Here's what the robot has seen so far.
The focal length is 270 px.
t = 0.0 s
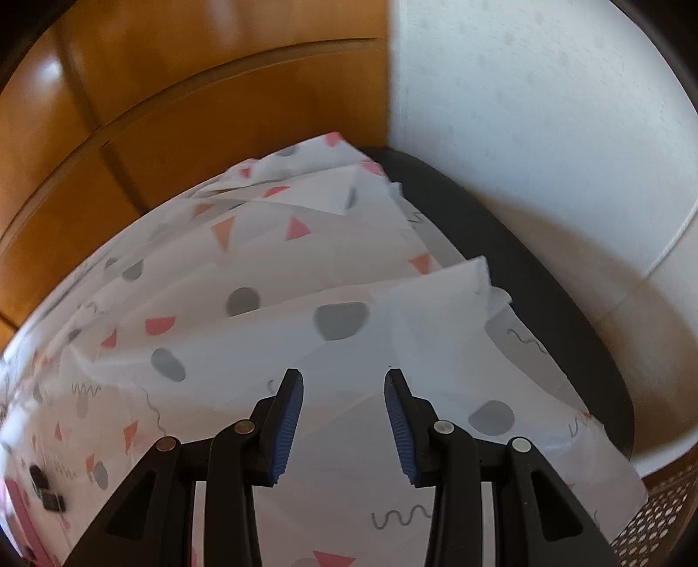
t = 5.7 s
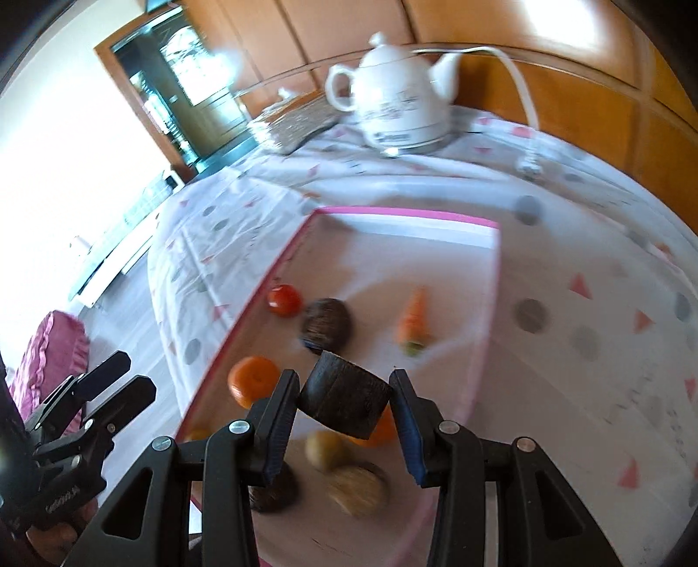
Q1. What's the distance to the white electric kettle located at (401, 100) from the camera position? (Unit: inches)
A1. The image puts the white electric kettle located at (401, 100) at a depth of 10.9 inches.

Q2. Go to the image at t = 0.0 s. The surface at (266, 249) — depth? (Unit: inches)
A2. Seen from the camera, the surface at (266, 249) lies at a depth of 9.2 inches.

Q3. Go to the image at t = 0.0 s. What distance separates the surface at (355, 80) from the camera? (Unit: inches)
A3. In camera coordinates, the surface at (355, 80) has a depth of 10.7 inches.

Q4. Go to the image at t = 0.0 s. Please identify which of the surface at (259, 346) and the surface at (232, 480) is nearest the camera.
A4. The nearer to the camera, of the surface at (259, 346) and the surface at (232, 480), is the surface at (232, 480).

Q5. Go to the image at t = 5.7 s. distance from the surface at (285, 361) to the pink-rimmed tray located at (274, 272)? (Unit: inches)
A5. Measured point to point, the surface at (285, 361) and the pink-rimmed tray located at (274, 272) are 3.4 inches apart.

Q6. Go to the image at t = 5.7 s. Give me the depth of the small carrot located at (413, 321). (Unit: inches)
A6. The small carrot located at (413, 321) lies at roughly 7.1 inches from the camera.

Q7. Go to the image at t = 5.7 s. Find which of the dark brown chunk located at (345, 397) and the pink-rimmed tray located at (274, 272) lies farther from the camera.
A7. For the dark brown chunk located at (345, 397) versus the pink-rimmed tray located at (274, 272), the deeper object is the pink-rimmed tray.

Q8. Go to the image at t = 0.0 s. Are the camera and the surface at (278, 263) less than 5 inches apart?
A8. Nope.

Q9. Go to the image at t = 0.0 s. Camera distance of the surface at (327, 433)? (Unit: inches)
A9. The camera is separated from the surface at (327, 433) by 6.4 inches.

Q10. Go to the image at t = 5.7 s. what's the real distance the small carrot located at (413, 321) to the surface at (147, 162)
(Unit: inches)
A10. The distance of the small carrot located at (413, 321) from the surface at (147, 162) is about 110.5 inches.

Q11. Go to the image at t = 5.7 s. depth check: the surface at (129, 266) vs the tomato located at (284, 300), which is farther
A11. Of the surface at (129, 266) and the tomato located at (284, 300), the camera is farther from the surface at (129, 266).

